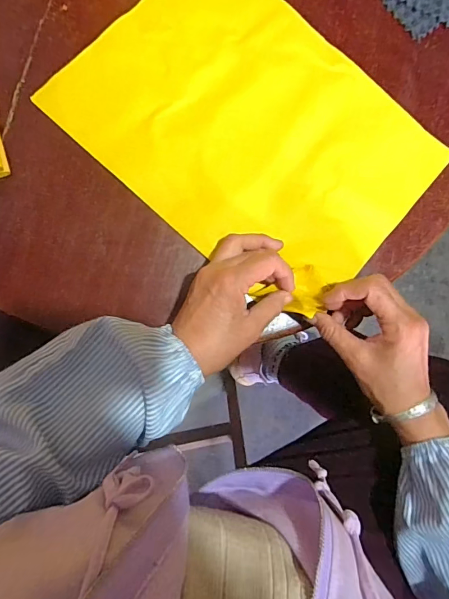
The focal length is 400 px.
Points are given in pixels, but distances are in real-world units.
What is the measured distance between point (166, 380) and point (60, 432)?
78mm

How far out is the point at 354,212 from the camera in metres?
0.410

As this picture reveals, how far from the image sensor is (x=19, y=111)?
0.382m

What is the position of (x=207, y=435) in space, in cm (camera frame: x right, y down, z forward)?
(-3.1, 26.2, 80.5)

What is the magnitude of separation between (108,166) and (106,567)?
32.0 cm

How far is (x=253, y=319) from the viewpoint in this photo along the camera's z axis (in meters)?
0.348

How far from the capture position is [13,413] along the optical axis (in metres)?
0.280

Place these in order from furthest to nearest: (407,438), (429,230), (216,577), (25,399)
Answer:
(429,230) > (407,438) > (25,399) > (216,577)

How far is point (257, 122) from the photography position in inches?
15.91

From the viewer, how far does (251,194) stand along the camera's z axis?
402 millimetres

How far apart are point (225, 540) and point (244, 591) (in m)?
0.026

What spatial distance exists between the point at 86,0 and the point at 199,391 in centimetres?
70.5

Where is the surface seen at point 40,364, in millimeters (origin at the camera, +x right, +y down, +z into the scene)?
(-133, 46, 297)

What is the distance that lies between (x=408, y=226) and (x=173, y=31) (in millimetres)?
323

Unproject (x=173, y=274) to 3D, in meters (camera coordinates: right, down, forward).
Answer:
(-0.050, -0.026, 0.395)

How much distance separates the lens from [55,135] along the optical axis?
382mm

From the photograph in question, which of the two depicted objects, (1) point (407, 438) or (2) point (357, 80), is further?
(2) point (357, 80)

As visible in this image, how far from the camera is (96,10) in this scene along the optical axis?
0.395 meters

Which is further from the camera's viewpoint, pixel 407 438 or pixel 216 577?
pixel 407 438

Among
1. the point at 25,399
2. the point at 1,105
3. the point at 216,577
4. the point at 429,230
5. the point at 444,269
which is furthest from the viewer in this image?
the point at 444,269

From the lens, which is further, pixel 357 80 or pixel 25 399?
pixel 357 80

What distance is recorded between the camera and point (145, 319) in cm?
39.1

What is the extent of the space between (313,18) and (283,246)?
0.871ft
